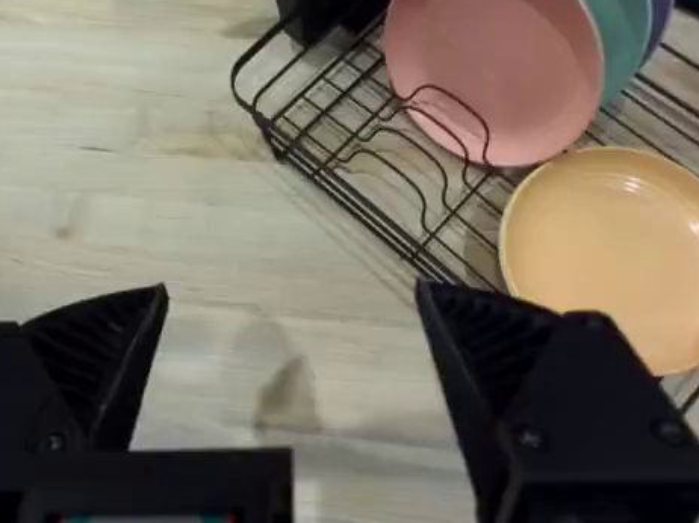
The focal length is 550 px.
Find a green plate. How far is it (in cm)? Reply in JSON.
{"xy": [631, 6], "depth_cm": 36.8}
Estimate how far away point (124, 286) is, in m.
0.472
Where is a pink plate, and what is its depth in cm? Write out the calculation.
Pixel: (490, 38)
Edges: (391, 72), (601, 72)
Span in pixels = 601 - 391 = 210 px
Real span: about 16.6 cm
Distance = focal length * real span / span in pixels = 550 * 16.6 / 210 = 43.5 cm
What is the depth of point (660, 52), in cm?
51.6
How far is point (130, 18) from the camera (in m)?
0.560
